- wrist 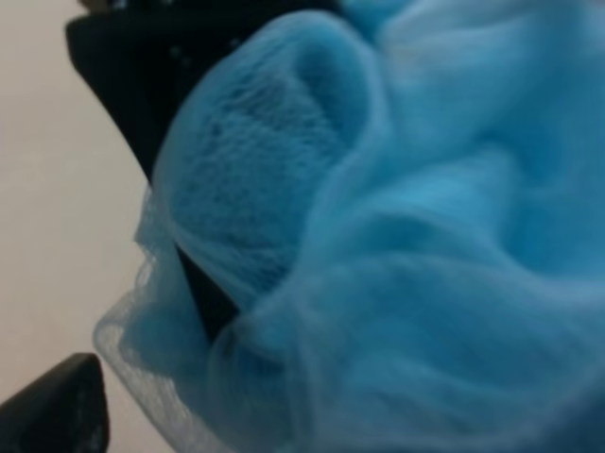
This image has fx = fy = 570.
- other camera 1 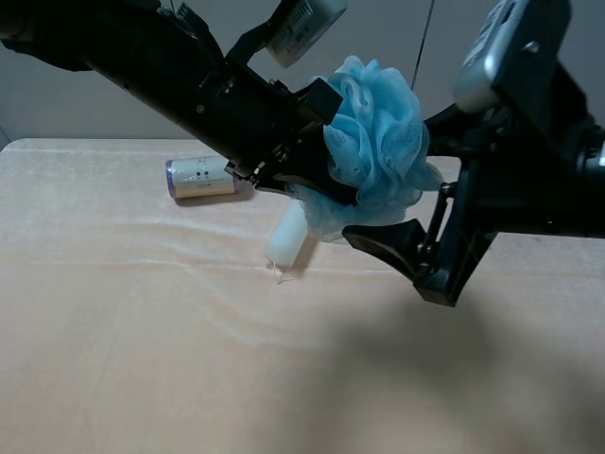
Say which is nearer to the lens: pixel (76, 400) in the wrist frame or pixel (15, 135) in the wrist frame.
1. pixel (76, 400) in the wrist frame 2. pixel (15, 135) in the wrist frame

1

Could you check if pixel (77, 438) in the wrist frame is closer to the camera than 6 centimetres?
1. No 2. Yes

1

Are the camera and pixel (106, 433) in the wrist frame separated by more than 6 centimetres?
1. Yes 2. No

1

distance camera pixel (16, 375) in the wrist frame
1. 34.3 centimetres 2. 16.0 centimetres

1

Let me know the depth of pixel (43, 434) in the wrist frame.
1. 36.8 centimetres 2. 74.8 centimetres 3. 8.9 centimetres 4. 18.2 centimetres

3

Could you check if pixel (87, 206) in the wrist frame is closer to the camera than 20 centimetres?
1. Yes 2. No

2

